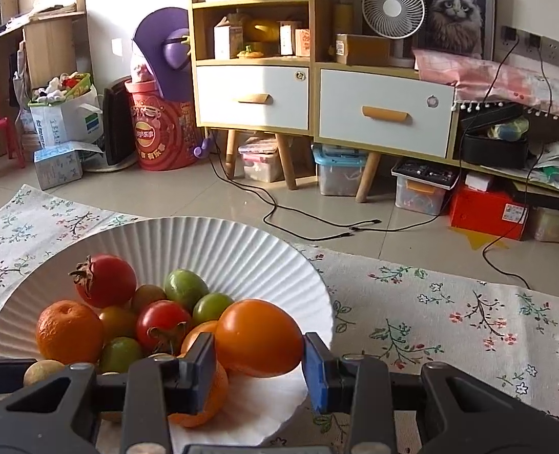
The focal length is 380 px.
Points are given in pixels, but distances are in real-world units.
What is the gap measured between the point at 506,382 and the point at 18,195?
0.569 meters

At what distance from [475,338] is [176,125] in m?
1.265

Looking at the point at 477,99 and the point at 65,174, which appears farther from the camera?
the point at 65,174

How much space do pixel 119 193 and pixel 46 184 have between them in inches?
14.42

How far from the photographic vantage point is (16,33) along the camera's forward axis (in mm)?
1311

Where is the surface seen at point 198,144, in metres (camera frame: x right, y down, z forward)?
(-0.305, -0.316, 1.412)

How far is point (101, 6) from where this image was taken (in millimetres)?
1385

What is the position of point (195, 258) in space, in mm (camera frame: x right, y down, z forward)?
(-60, 22, 271)

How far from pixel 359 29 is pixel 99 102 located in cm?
113.3

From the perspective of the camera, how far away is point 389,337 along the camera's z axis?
0.777ft

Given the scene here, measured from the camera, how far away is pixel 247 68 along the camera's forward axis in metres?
1.031

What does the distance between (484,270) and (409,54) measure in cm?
64.5

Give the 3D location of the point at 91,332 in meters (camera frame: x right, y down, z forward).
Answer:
(-0.102, 0.057, 0.184)

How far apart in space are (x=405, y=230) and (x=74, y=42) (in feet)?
5.635

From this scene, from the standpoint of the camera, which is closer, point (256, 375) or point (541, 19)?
point (256, 375)

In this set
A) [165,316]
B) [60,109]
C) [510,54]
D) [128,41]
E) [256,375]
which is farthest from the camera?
[128,41]

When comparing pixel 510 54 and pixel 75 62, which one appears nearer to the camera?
pixel 510 54

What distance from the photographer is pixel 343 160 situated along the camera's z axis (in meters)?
1.108

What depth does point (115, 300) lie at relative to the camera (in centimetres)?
21.8

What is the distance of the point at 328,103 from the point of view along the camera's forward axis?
99.6cm

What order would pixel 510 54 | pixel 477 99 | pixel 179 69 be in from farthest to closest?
1. pixel 179 69
2. pixel 510 54
3. pixel 477 99

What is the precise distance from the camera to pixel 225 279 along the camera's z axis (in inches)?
10.11

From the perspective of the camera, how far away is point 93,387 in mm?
76
